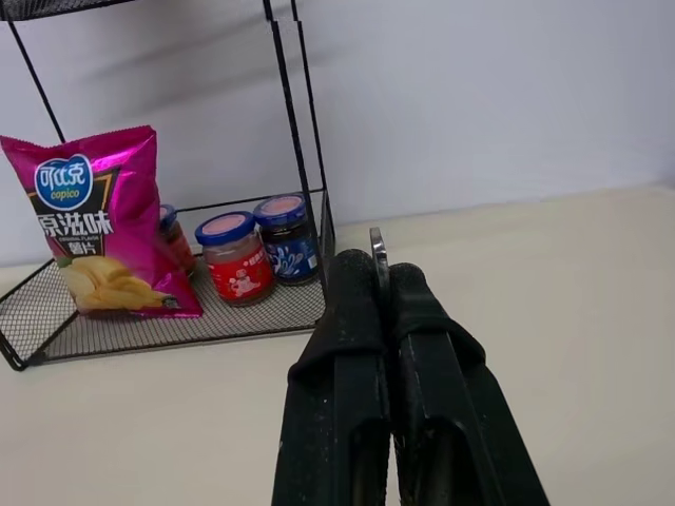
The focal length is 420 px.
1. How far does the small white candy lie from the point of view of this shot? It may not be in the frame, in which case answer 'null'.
null
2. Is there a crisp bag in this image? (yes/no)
Yes.
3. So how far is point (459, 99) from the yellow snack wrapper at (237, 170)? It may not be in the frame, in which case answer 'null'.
null
